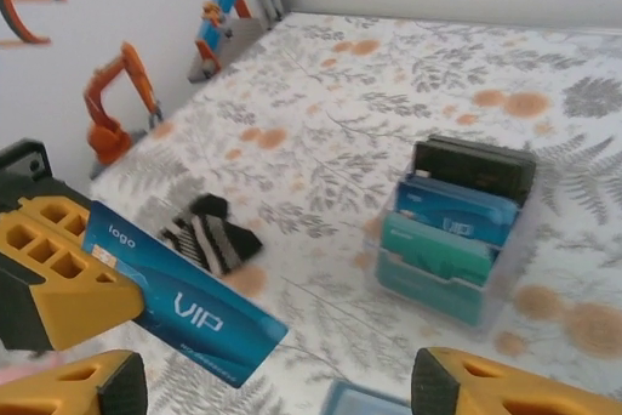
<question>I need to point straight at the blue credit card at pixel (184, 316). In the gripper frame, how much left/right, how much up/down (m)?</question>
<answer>0.04 left; 0.05 down</answer>
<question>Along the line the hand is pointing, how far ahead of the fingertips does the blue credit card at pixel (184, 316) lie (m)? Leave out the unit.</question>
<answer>0.08</answer>
